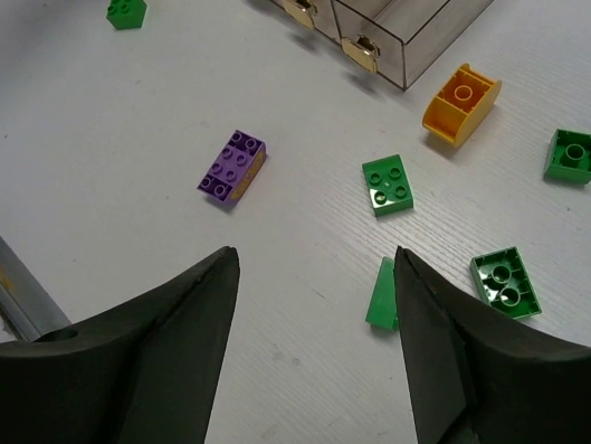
<question>If the arm adds an item to the right end of the row formed by the green brick near (384,175) and the purple lego near (228,178), which one does it go next to, the green brick near (384,175) or the purple lego near (228,178)?</question>
<answer>the green brick</answer>
<question>Along the image's horizontal, which way should someone push the purple lego near (228,178) to move it toward the green brick near (384,175), right or left?</question>
<answer>right</answer>
<question>Scanning the photo bottom row first and moving up, which gets encountered later, the orange lego near (461,105) or the purple lego near (228,178)?</question>
<answer>the orange lego</answer>
<question>If a loop walks image rows from top to bottom, which of the green brick near (384,175) or the orange lego near (461,105) does it hit first?</question>
<answer>the orange lego</answer>
